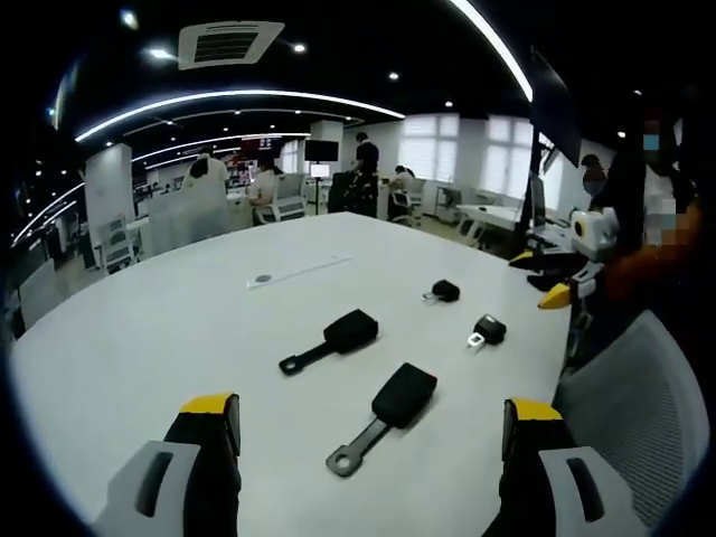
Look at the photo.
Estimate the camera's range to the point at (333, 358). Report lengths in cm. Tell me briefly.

Close to 33.1 centimetres.

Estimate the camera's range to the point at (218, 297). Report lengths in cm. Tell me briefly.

Close to 45.6 centimetres.

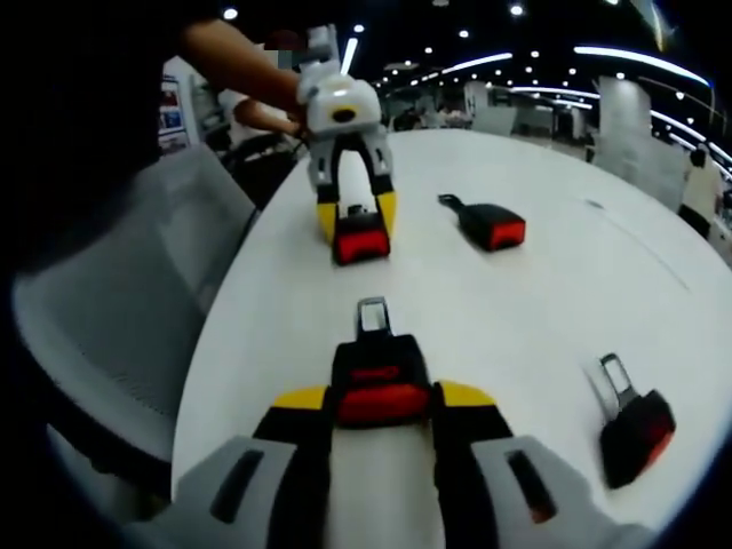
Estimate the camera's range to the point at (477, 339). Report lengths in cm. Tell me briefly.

Close to 14.6 centimetres.

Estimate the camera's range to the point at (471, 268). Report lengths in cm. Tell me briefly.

Close to 20.3 centimetres.

